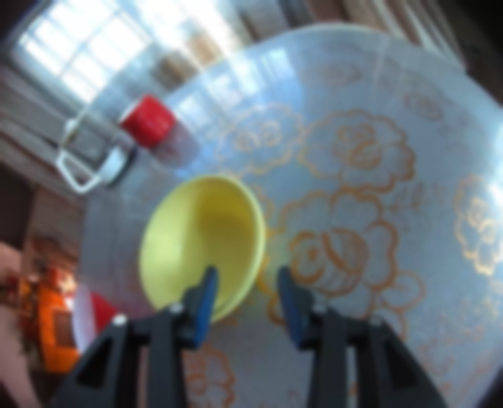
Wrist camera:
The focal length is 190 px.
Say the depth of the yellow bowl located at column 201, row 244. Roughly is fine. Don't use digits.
Seventeen centimetres
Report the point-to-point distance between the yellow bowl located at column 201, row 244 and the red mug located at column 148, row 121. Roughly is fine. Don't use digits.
Twenty-four centimetres
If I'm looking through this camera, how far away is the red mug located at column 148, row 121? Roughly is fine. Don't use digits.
Twenty-six centimetres
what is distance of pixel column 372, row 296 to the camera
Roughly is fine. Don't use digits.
Ten centimetres
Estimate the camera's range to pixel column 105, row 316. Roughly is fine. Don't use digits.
Sixteen centimetres
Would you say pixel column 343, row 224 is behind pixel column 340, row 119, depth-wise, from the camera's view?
No
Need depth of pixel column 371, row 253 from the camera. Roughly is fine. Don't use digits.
Eleven centimetres
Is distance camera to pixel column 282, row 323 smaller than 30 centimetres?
Yes
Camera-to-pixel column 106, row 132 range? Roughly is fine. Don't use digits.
Thirty-one centimetres
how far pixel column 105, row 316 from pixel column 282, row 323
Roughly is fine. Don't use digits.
Twenty-one centimetres
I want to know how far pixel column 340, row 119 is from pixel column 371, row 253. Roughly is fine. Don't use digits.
Fourteen centimetres
